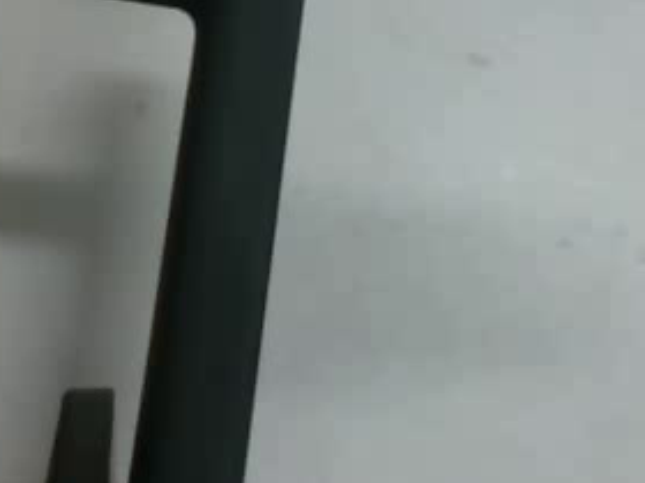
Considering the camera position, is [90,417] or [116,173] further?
[116,173]

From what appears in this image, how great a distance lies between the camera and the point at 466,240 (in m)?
0.281

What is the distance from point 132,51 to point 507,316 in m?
0.092

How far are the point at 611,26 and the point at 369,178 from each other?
2.42 inches

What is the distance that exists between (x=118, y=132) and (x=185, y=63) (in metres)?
0.020

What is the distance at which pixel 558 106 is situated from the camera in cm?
29.0

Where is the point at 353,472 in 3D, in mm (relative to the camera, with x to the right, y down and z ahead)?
(6, 44, 267)

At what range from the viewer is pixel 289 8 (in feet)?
0.592

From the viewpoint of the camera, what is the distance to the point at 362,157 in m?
0.283

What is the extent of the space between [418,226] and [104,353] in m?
0.067

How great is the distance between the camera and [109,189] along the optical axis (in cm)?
27.5

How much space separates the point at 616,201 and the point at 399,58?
0.052 meters

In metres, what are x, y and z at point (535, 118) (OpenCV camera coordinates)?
(0.043, -0.025, 0.289)

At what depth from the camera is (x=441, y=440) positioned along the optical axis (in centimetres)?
27.0

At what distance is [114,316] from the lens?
269 mm

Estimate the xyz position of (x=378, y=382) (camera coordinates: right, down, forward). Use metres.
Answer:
(0.011, 0.027, 0.272)

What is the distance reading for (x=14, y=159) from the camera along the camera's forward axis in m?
0.275

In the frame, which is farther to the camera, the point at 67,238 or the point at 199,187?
the point at 67,238

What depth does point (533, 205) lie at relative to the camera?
0.284 metres

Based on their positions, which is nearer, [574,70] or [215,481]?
[215,481]
